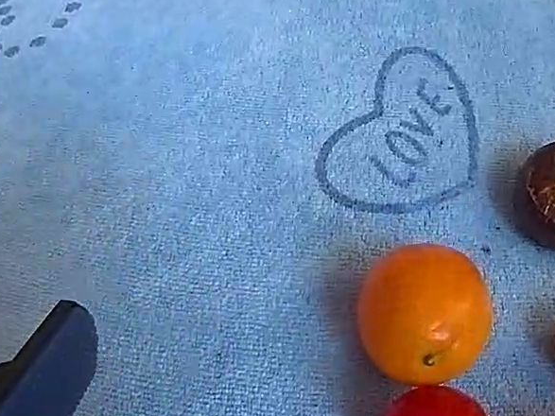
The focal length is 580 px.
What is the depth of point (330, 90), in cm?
23.1
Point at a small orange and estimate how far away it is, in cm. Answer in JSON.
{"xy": [426, 304], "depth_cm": 13.8}
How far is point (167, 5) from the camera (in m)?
0.26
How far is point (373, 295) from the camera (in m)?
0.14
